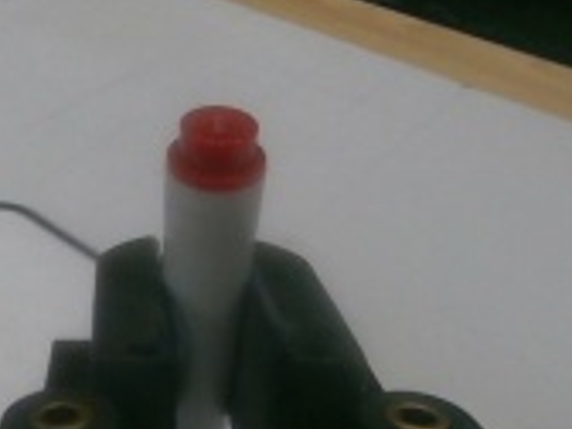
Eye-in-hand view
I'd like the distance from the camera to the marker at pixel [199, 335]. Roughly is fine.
Estimated at 9 centimetres.
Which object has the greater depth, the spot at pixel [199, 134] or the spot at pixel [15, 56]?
My answer is the spot at pixel [15, 56].
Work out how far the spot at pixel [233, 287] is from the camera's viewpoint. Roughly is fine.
The camera is 9 centimetres from the spot at pixel [233, 287].
